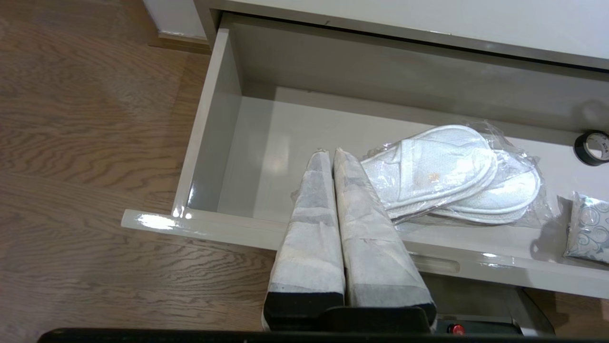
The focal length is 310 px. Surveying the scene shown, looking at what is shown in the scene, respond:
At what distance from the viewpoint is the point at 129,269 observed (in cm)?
89.1

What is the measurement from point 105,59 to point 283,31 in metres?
0.951

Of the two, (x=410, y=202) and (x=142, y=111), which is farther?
(x=142, y=111)

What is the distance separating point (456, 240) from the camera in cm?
53.0

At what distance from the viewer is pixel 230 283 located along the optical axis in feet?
2.895

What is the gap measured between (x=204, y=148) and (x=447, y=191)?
364 millimetres

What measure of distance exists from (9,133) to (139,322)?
2.483ft

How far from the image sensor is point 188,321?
2.799ft

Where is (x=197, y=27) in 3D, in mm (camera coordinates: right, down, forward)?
(-349, -480, 998)

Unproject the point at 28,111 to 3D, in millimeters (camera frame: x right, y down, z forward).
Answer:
(-916, -212, 1014)

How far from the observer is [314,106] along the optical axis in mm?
591

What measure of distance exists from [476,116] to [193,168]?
0.518 m

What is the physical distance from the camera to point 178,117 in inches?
40.11

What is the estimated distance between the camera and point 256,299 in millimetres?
868

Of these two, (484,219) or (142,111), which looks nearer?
(484,219)

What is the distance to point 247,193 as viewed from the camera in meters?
0.545

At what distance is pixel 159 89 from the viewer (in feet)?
3.429

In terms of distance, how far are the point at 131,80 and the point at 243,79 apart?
69.7 cm

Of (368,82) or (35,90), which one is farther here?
(35,90)

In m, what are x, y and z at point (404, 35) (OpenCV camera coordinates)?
(0.127, -0.180, 0.397)

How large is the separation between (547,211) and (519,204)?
9.3 centimetres
